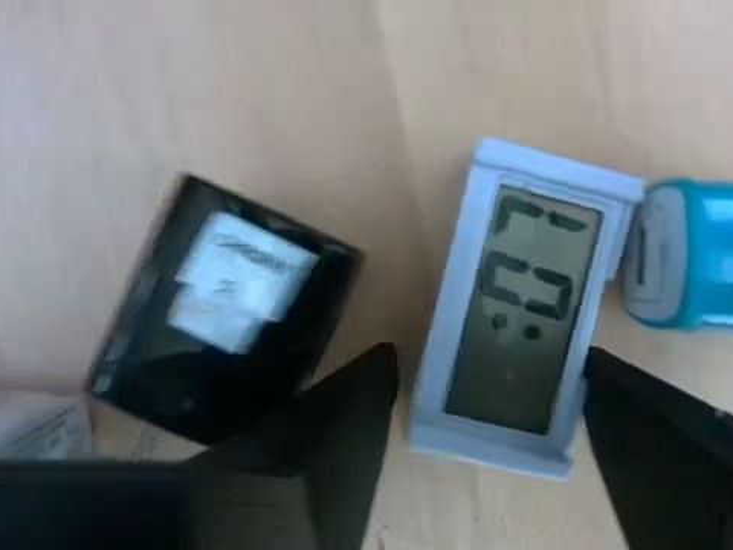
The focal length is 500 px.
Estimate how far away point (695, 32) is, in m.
0.105
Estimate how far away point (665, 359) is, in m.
0.108
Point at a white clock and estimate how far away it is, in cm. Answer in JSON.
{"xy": [547, 207], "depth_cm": 8.8}
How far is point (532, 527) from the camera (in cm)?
10.6
